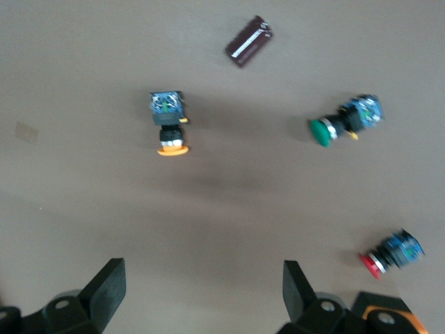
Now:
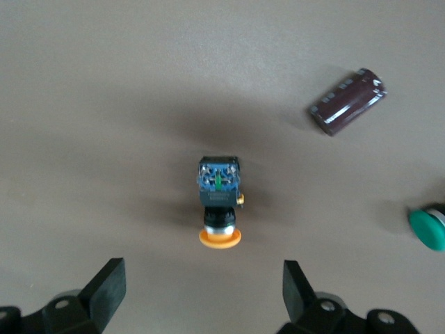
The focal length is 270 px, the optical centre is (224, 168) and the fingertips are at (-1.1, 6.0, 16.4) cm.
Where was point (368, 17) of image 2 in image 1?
out of view
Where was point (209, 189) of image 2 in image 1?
[158, 112]
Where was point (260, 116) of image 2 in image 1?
[192, 58]
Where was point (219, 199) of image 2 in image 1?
[167, 119]
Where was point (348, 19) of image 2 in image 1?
out of view
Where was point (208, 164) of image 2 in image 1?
[156, 94]
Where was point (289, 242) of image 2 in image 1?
[227, 152]
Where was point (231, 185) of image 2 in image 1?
[174, 108]
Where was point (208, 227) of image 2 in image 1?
[162, 141]
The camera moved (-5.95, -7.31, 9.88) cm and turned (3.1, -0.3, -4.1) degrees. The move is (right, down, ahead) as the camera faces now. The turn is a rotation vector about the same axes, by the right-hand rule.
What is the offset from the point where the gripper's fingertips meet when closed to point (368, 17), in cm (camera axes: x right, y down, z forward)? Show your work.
Same point in image 1: out of view, so can't triangulate
Estimated depth ≈ 21.1 cm
Right of the camera ≈ 11.5 cm
Down from the camera ≈ -12.0 cm
Offset = (right, down, depth) − fingertips = (11.5, -12.0, 21.1) − (-1.1, 6.0, 16.4) = (12.6, -18.0, 4.7) cm
Between the fingers? no
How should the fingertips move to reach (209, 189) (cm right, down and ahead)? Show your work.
Same point in image 1: (158, 112)
Lens distortion: small
Corrected for the turn = (158, 112) rotated by (-3.1, 0.3, 4.1) degrees = (164, 123)
Disparity in y = 123 − 189 = -66 px
Pixels from centre = 123 − 168 = -45 px
Depth = (focal length × move down − pixels from centre × move ahead) / disparity = (270 × (-7.31) − (-45) × 9.88) / (-66) = (-1973.7 − (-444.6)) / (-66) = -1529.1 / (-66) = 23.2 cm
Right of the camera = (x − centre x) × depth / focal length = (209 − 224) × 23.2 / 270 = -1.3 cm
Down from the camera = (y − centre y) × depth / focal length = (189 − 168) × 23.2 / 270 = 1.8 cm
Offset = (right, down, depth) − fingertips = (-1.3, 1.8, 23.2) − (-1.1, 6.0, 16.4) = (-0.2, -4.2, 6.8) cm
Between the fingers? no
